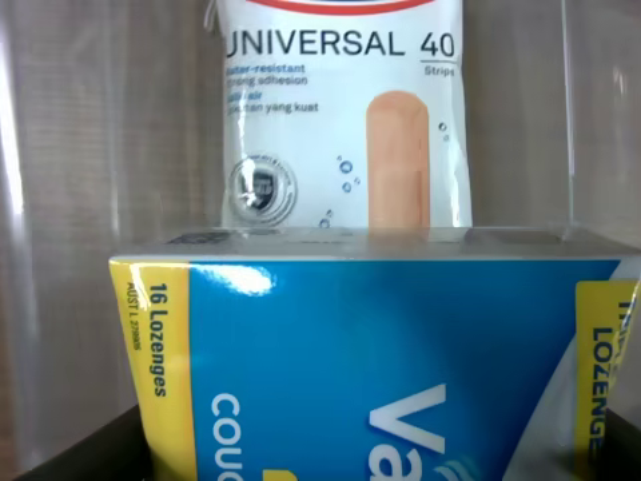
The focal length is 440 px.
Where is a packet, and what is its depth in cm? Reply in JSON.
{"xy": [351, 354], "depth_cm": 6.2}
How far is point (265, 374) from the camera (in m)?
0.06
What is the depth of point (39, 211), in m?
0.16
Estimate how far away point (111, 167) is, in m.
0.17
